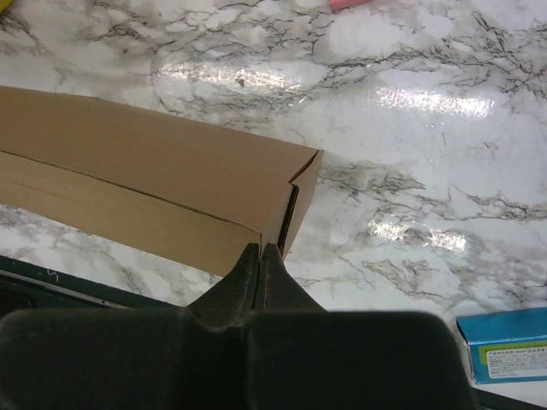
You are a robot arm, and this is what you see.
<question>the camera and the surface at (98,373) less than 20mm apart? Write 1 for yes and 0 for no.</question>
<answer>0</answer>
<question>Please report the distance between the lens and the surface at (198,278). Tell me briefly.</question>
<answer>From the viewpoint of this photo, the surface at (198,278) is 404mm away.</answer>
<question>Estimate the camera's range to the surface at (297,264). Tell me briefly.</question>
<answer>The camera is separated from the surface at (297,264) by 372mm.</answer>
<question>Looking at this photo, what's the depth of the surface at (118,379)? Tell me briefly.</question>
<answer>From the lens, the surface at (118,379) is about 30mm away.</answer>
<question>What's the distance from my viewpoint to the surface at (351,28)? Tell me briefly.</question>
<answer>In this image, the depth of the surface at (351,28) is roughly 304mm.</answer>
